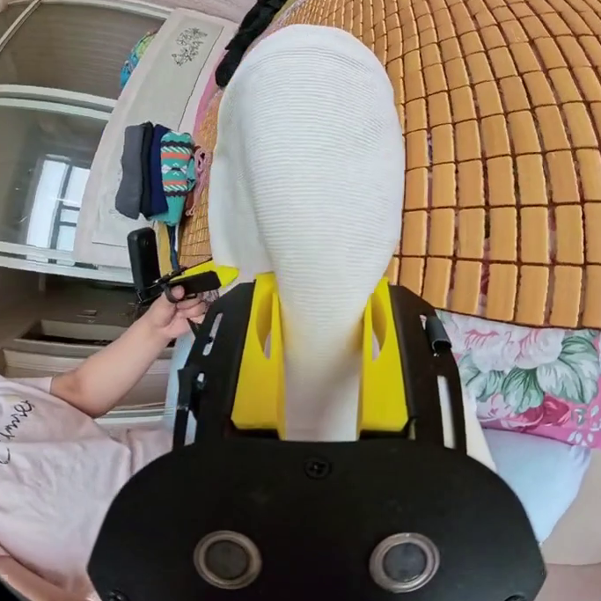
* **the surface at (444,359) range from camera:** 7.3 cm
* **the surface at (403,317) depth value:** 8.8 cm
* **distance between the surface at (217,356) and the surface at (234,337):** 0.9 cm
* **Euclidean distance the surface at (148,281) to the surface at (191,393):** 33.4 cm
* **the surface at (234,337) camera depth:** 8.5 cm
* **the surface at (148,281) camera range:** 33.3 cm
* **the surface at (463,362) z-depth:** 20.3 cm
